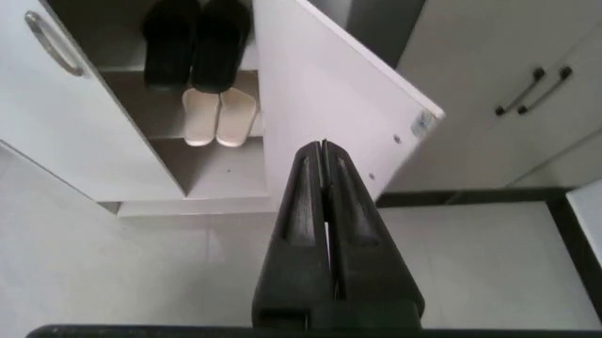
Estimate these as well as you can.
Question: How far is the spot at pixel (156, 42) from me, looking through this camera (centimetres)? A rough figure will do. Reply in plain English.
Answer: The photo places the spot at pixel (156, 42) at a depth of 57 centimetres.

Question: How far is the spot at pixel (108, 199) from me, looking through this camera (centimetres)? A rough figure will do. Reply in plain English.
Answer: The photo places the spot at pixel (108, 199) at a depth of 91 centimetres.

Question: Give the 3D distance separating the spot at pixel (156, 42) and the spot at pixel (108, 199). Give it in centimetres. A rough figure will do. Reply in plain English.
Answer: From the spot at pixel (156, 42) to the spot at pixel (108, 199) it is 57 centimetres.

